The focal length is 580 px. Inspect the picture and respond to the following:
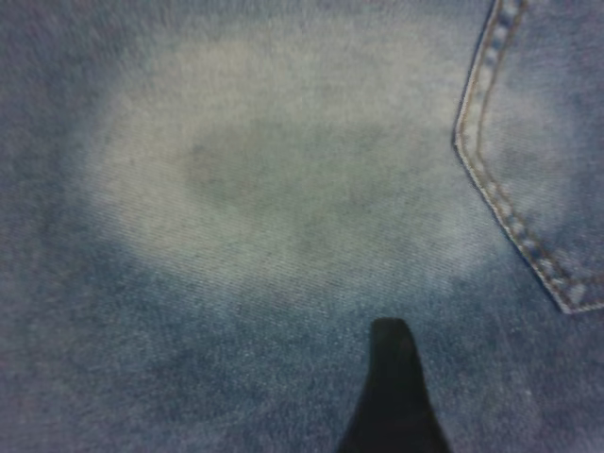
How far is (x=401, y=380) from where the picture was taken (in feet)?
0.325

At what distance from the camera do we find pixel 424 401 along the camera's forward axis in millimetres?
93

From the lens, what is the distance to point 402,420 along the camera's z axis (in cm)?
8.7
